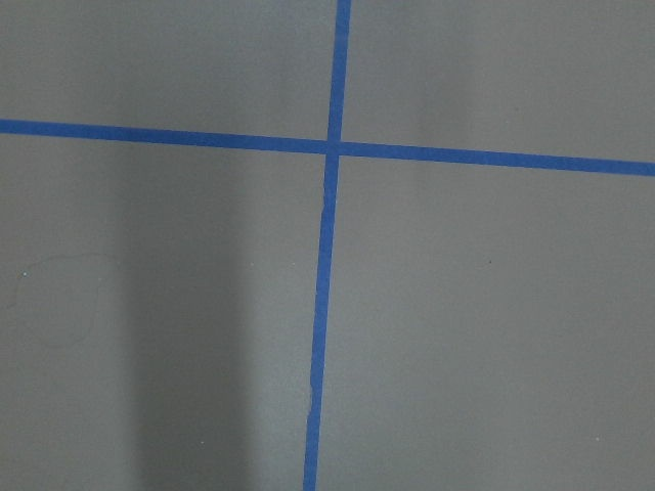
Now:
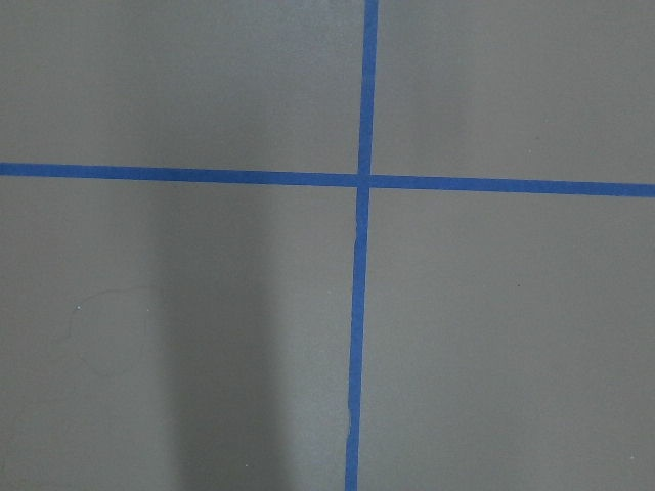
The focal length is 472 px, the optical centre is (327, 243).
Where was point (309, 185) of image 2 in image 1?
[276, 151]
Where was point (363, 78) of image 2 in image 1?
[336, 38]
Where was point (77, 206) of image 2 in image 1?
[29, 164]
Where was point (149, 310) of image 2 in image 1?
[104, 277]
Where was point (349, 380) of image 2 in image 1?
[312, 355]
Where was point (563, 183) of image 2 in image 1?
[541, 158]
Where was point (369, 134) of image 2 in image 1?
[341, 98]
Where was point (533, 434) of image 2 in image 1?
[500, 416]
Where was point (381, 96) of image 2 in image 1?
[354, 58]
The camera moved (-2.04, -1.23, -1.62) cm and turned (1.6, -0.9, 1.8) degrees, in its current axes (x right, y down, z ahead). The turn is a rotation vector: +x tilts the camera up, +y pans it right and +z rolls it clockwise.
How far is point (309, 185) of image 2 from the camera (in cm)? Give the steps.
Same point in image 1: (276, 151)
Lens distortion: small
Without the rotation = (276, 151) rotated by (-1.6, 0.9, -1.8) degrees = (281, 166)
Parallax in x = 281 - 309 = -28 px
Pixels from centre = 281 - 327 = -46 px
Depth = (focal length * move right - pixels from centre * move ahead) / parallax = (472 * (-2.04) - (-46) * (-1.62)) / (-28) = (-962.88 - 74.52) / (-28) = -1037.4 / (-28) = 37.1 cm
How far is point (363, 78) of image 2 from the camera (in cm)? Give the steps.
Same point in image 1: (336, 38)
Lens distortion: small
Without the rotation = (336, 38) rotated by (-1.6, 0.9, -1.8) degrees = (337, 53)
Parallax in x = 337 - 363 = -26 px
Pixels from centre = 337 - 327 = 10 px
Depth = (focal length * move right - pixels from centre * move ahead) / parallax = (472 * (-2.04) - 10 * (-1.62)) / (-26) = (-962.88 - (-16.2)) / (-26) = -946.68 / (-26) = 36.4 cm
